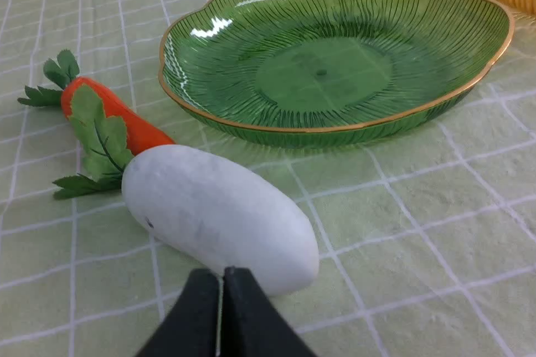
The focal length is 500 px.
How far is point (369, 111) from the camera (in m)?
0.348
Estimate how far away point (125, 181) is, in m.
0.272
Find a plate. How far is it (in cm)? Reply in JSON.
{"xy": [316, 61], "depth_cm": 40.9}
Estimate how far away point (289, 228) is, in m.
0.225
